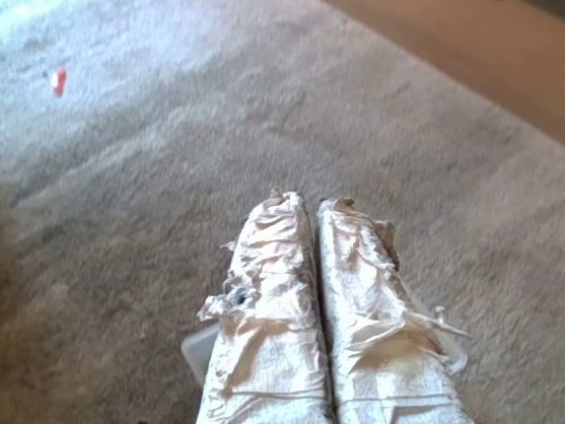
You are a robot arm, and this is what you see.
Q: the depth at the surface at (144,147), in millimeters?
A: 1028 mm
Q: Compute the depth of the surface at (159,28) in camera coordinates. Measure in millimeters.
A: 1238 mm
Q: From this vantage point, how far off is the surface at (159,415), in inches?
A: 29.2 in
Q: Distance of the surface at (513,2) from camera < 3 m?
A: yes
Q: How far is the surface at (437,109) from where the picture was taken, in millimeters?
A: 1118 mm
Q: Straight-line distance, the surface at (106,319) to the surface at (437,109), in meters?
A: 0.647 m
